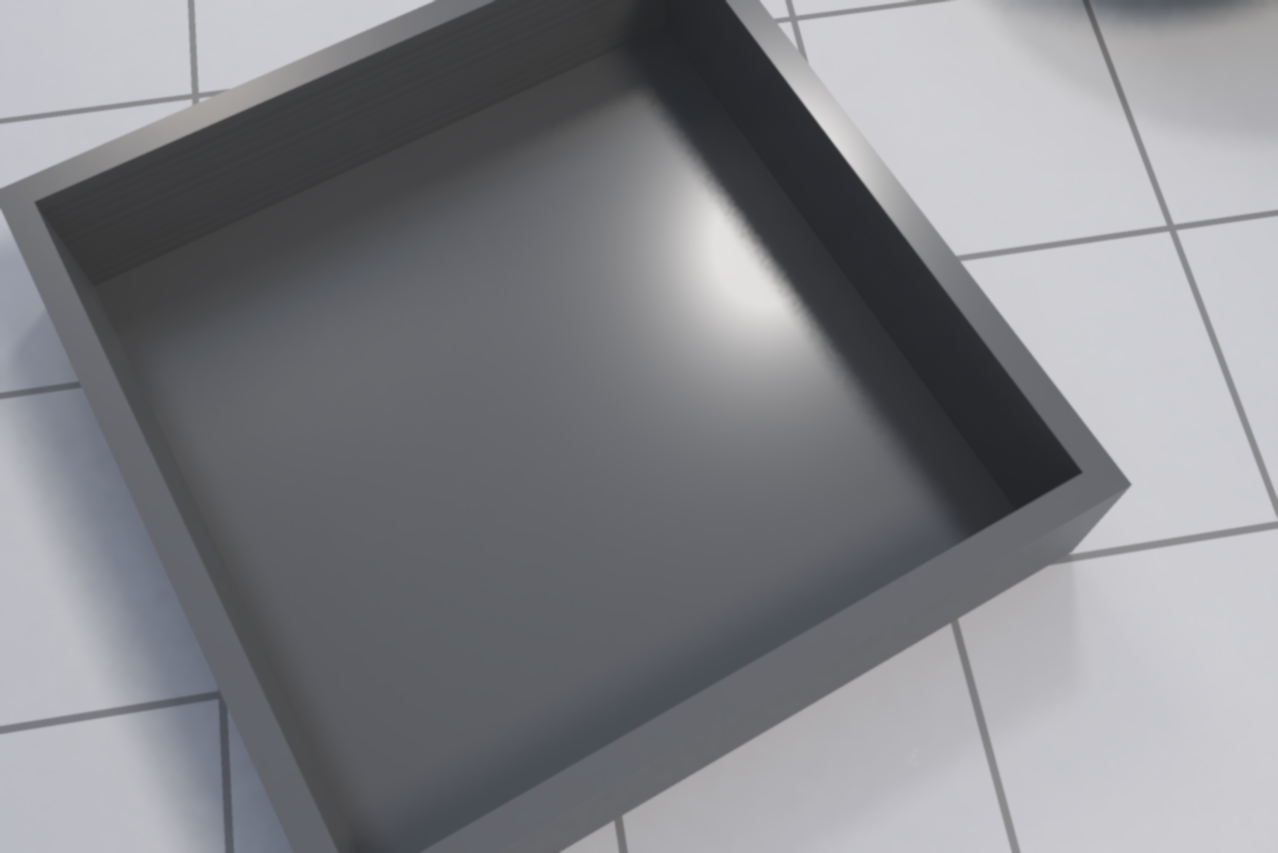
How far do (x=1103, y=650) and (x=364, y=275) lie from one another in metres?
0.133

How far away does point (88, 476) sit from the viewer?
0.729 feet

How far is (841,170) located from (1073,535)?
66mm

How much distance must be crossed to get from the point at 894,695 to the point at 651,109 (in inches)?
4.37

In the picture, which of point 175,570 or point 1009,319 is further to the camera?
point 1009,319

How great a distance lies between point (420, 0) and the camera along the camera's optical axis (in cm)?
26.2

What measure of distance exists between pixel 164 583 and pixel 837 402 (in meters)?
0.110

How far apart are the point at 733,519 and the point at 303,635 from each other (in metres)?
0.068

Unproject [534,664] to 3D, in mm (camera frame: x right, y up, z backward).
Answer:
(-16, -36, -207)

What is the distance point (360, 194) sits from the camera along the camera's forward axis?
24.1 centimetres

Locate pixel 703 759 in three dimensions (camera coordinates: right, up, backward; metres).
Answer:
(0.009, -0.047, -0.197)

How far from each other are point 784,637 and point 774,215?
0.075m

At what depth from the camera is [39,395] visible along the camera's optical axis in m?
0.228

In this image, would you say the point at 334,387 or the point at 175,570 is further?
the point at 334,387

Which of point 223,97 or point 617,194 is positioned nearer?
point 223,97

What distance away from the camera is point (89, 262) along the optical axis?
227mm

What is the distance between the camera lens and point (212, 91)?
0.253 metres

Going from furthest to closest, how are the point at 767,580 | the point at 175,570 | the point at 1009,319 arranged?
the point at 1009,319 > the point at 767,580 > the point at 175,570

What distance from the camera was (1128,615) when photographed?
0.702 feet

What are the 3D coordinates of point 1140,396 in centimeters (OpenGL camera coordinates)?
(8.3, 0.5, -22.9)

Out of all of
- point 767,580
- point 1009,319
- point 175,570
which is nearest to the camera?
point 175,570

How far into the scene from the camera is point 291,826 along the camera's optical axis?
17.2 centimetres

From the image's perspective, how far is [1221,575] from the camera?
0.710 feet
